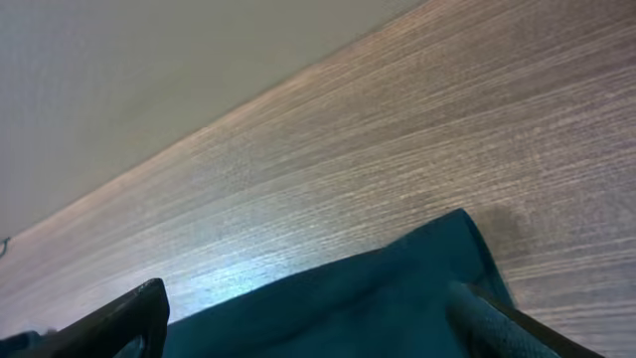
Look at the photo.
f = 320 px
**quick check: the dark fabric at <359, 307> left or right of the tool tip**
right

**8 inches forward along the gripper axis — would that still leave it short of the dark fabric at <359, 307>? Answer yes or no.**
no

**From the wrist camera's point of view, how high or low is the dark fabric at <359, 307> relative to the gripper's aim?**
down by 3.7 inches

